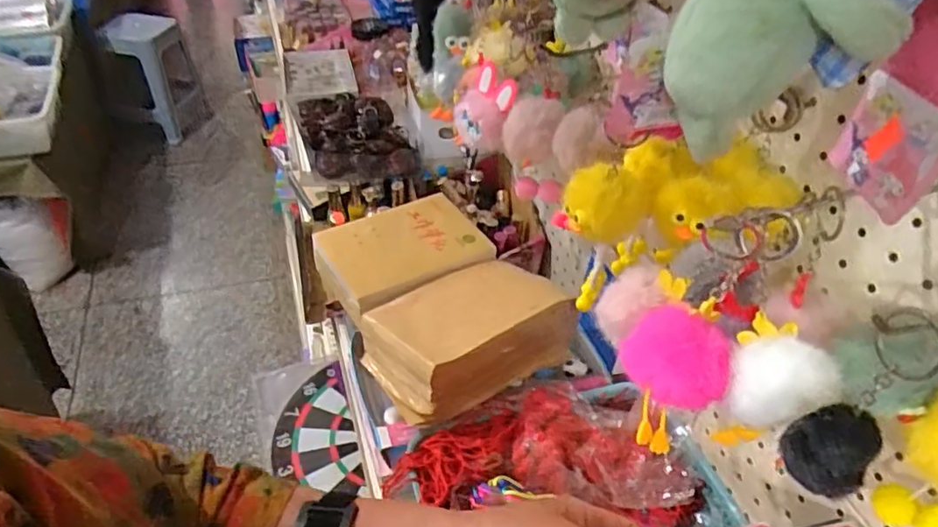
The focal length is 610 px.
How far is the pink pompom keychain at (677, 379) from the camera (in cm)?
35.1
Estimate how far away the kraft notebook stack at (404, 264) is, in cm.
70.6
